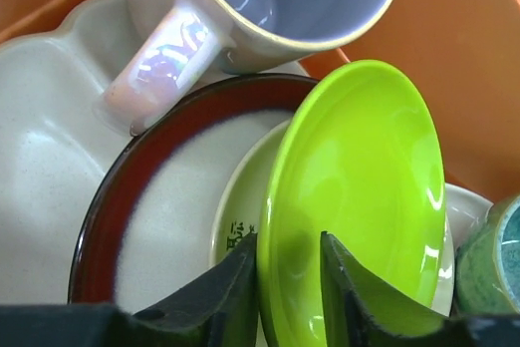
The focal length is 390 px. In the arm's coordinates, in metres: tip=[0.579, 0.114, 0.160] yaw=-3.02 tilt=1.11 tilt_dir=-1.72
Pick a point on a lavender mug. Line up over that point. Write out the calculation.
Lavender mug: pixel (231, 11)
Spot straight below the gripper: (290, 241)
Error right in the image ~ -0.036 m
Error up in the image ~ 0.066 m
Image right, in the arm's axes = (cos(yaw), sin(yaw)) = (cos(-3.02), sin(-3.02)) = (-0.993, -0.121)
Image up, in the arm's axes = (-sin(yaw), cos(yaw)) = (0.121, -0.993)
Move = error right * image right + error up * image up = -0.036 * (-0.993, -0.121) + 0.066 * (0.121, -0.993) = (0.044, -0.061) m
Target = tip + move = (0.579, 0.114) + (0.044, -0.061) = (0.623, 0.053) m
Distance to move = sqrt(0.044**2 + (-0.061)**2) = 0.075 m
Lined up to begin with (within 0.02 m)? 0.075 >= 0.02, so no
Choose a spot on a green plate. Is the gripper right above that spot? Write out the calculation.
Green plate: pixel (358, 171)
Spot straight below the gripper: (290, 241)
Error right in the image ~ 0.041 m
Error up in the image ~ 0.034 m
Image right, in the arm's axes = (cos(yaw), sin(yaw)) = (cos(-3.02), sin(-3.02)) = (-0.993, -0.121)
Image up, in the arm's axes = (-sin(yaw), cos(yaw)) = (0.121, -0.993)
Move = error right * image right + error up * image up = 0.041 * (-0.993, -0.121) + 0.034 * (0.121, -0.993) = (-0.037, -0.039) m
Target = tip + move = (0.579, 0.114) + (-0.037, -0.039) = (0.542, 0.075) m
Distance to move = sqrt((-0.037)**2 + (-0.039)**2) = 0.054 m
Lined up (within 0.02 m)? 0.054 >= 0.02, so no
